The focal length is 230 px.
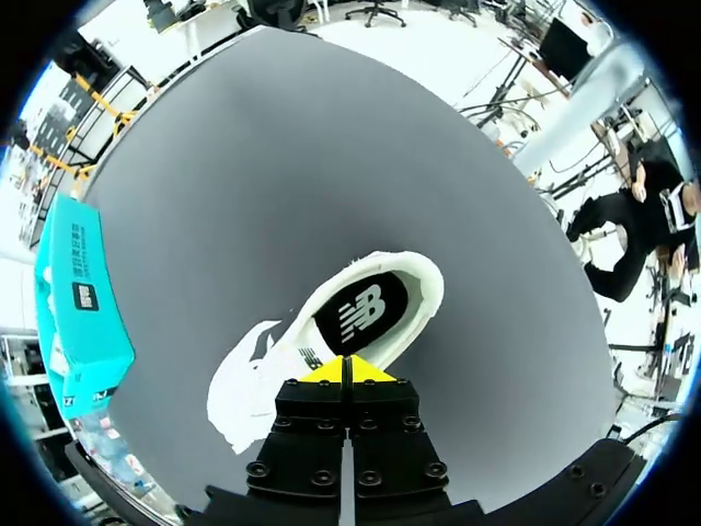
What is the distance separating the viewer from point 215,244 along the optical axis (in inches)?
10.66

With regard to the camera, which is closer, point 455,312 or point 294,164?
point 455,312

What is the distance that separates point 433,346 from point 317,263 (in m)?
0.167

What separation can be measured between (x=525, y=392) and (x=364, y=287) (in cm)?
30.3

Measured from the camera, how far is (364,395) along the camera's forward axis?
0.076m

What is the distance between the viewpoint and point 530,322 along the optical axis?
24.7cm

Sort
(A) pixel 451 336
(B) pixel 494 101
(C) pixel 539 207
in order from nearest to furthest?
(A) pixel 451 336, (C) pixel 539 207, (B) pixel 494 101

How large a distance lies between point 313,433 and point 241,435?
0.208m

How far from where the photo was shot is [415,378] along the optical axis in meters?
0.242

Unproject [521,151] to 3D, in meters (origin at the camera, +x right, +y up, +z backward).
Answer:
(0.610, 0.411, -0.564)

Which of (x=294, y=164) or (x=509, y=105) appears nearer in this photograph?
(x=294, y=164)

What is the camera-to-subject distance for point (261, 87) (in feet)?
1.037

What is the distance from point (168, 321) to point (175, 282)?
61 millimetres

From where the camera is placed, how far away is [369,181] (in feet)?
0.912

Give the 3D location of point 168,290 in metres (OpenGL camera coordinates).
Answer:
(-0.264, -0.032, -0.263)

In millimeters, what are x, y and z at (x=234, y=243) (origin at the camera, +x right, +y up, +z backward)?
(-145, 32, -270)

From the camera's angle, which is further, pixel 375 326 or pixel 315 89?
pixel 315 89

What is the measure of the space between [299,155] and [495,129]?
41.30 inches

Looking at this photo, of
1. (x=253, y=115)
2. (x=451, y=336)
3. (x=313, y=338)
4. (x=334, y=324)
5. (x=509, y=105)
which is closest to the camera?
(x=313, y=338)

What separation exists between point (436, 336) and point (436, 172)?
213 mm

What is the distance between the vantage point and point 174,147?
304mm

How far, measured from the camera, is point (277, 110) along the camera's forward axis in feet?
0.993

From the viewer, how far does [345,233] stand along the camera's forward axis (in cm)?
26.8
